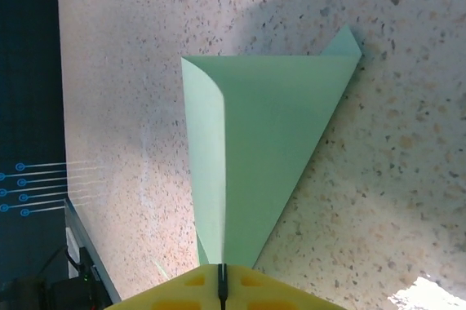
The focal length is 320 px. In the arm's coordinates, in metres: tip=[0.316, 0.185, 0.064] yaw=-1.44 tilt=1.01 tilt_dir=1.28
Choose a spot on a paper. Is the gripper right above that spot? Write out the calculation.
Paper: at (271, 143)
Where the gripper would land: (344, 240)
Gap right in the image ≈ -0.012 m
Gap up in the image ≈ 0.039 m
Image right, in the arm's axes = (cos(yaw), sin(yaw)) = (cos(-1.44), sin(-1.44)) = (0.130, -0.991)
Image up, in the arm's axes = (-sin(yaw), cos(yaw)) = (0.991, 0.130)
Move = gap right · image right + gap up · image up = -0.012 · (0.130, -0.991) + 0.039 · (0.991, 0.130) = (0.037, 0.017) m
Goal = tip + move = (0.316, 0.185) + (0.037, 0.017) = (0.353, 0.202) m
Length of the move = √(0.037² + 0.017²) = 0.041 m
Lined up (within 0.02 m)? 0.041 ≥ 0.02, so no
